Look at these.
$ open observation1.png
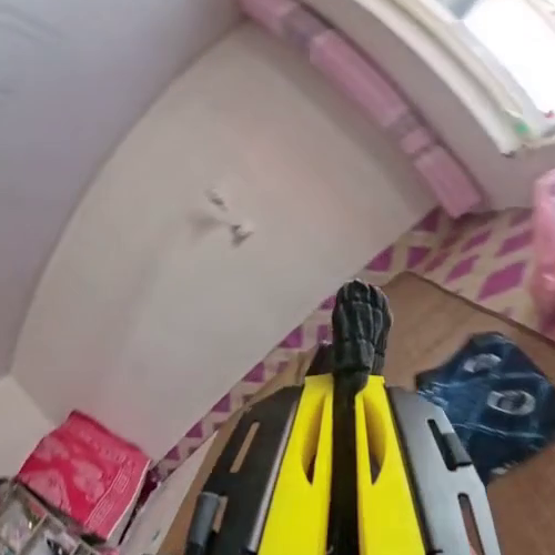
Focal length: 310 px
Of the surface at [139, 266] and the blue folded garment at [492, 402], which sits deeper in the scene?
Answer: surface at [139, 266]
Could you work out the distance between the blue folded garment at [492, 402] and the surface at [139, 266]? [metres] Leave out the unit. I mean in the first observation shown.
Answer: 2.64
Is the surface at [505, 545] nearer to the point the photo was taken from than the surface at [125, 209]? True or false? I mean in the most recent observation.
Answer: true
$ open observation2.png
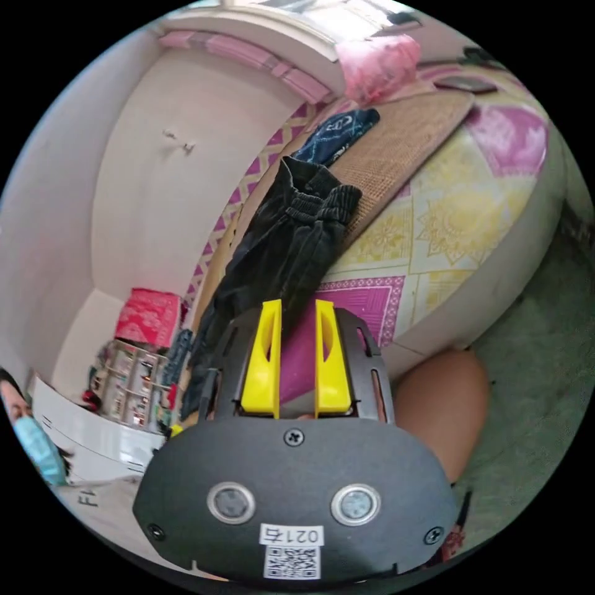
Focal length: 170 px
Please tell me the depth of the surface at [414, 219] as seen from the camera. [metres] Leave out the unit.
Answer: 0.22
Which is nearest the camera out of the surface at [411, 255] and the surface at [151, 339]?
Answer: surface at [411, 255]
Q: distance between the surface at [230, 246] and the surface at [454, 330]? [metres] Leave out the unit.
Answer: 1.47
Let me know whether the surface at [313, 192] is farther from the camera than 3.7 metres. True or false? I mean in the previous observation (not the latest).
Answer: false
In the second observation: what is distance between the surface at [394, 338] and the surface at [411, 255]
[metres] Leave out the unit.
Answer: 0.12
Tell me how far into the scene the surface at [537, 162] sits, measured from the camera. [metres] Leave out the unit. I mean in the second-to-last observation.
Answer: 1.01
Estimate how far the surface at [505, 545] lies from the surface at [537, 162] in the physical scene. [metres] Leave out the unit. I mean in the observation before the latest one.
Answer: 1.40
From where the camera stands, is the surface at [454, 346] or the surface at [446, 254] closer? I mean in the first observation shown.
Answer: surface at [454, 346]
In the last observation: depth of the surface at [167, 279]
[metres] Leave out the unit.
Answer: 2.59
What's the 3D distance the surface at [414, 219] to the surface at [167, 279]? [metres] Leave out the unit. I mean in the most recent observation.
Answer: 3.49
